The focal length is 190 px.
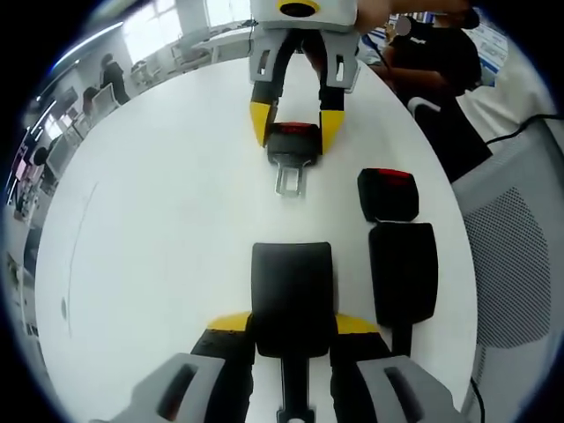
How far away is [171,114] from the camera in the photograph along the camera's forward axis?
0.23 m

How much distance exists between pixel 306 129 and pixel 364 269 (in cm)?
14.4

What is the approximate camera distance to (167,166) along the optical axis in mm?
176

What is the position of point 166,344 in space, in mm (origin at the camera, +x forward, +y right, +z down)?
(103, -98, 98)

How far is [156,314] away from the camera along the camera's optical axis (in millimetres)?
113

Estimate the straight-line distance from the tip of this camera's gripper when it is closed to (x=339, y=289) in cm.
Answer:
3.6

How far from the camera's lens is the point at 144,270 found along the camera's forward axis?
0.13 m

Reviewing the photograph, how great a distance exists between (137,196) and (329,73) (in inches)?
9.48

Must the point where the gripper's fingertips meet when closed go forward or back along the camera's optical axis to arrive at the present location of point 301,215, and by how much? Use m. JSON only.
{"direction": "forward", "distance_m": 0.033}

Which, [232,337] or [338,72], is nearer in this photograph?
[232,337]

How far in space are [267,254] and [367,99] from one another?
0.29 meters

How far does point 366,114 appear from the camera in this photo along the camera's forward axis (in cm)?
21.0

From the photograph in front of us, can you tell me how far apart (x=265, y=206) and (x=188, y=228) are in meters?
0.07

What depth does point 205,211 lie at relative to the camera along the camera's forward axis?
151 mm

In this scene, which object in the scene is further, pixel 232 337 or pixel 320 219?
pixel 320 219

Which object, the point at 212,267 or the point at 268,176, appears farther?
the point at 268,176

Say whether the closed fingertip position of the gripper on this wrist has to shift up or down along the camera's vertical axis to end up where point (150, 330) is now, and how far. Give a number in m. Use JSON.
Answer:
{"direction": "down", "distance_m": 0.033}

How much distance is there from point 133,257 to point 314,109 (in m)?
0.27

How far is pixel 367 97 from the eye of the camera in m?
0.23

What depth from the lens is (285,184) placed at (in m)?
0.16

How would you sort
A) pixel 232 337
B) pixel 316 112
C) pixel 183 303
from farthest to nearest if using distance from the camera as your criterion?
pixel 316 112 → pixel 183 303 → pixel 232 337

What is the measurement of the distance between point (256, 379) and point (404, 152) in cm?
26.8

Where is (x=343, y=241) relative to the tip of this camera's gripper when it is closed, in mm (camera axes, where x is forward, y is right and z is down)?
(24, 39, -45)

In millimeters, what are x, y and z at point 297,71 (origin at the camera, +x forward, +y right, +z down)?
(274, 17, -296)

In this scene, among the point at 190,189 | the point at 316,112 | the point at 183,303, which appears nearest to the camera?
the point at 183,303

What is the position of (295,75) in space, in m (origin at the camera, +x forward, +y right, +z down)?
(0.265, 0.013, -0.274)

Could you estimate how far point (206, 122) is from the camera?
20.6 centimetres
